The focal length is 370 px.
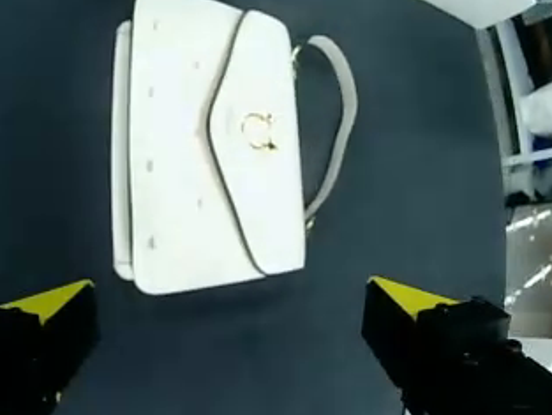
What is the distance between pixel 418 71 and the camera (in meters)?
0.459

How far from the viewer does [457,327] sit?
79 mm

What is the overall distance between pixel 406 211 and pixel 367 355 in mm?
169

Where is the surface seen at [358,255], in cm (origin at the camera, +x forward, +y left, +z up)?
(37.7, -8.5, -5.0)

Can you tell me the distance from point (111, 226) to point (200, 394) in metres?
0.157

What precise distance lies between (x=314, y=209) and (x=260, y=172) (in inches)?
4.21

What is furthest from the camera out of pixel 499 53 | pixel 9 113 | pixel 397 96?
pixel 499 53

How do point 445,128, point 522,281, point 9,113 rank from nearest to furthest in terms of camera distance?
1. point 9,113
2. point 445,128
3. point 522,281

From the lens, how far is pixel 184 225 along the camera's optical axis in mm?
221

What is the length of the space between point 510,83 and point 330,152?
2480 millimetres

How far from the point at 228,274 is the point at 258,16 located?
189 millimetres

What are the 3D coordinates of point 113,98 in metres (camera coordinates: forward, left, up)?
(0.250, 0.120, 0.079)

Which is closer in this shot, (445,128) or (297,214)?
(297,214)

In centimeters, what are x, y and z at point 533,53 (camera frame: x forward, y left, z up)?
(231.5, -213.3, 110.3)

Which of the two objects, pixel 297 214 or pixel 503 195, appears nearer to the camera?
pixel 297 214

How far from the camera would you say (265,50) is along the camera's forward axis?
0.259 meters

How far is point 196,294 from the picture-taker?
0.930 feet

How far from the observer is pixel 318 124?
0.355 meters

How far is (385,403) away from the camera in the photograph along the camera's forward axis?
40.2cm

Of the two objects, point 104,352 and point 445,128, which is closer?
point 104,352

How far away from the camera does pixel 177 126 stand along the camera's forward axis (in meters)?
0.220

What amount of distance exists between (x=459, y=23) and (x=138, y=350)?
0.678 meters

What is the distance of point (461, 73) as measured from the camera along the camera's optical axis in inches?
20.90
